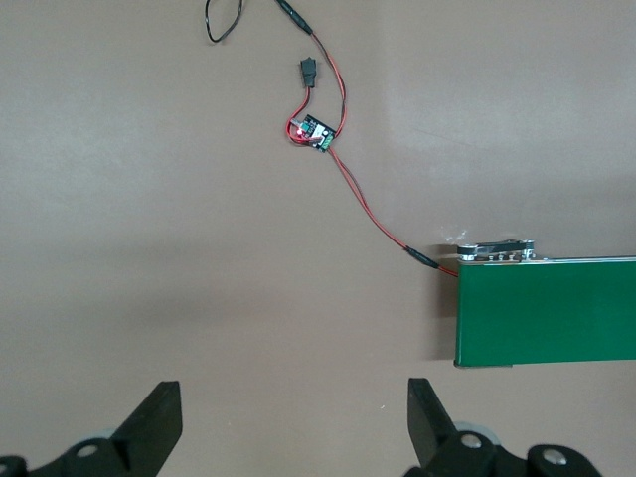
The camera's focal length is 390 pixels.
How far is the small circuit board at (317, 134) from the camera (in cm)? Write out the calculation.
Real size ≈ 4.8 cm
Edge pixels: (301, 124), (330, 142)
Size in pixels = √((330 − 301)² + (142 − 124)²) = 34 px
Depth = focal length × real size ÷ size in pixels = 390 × 4.8 ÷ 34 = 55.1 cm
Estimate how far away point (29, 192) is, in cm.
56.2
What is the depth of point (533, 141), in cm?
57.4
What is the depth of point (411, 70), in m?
0.552
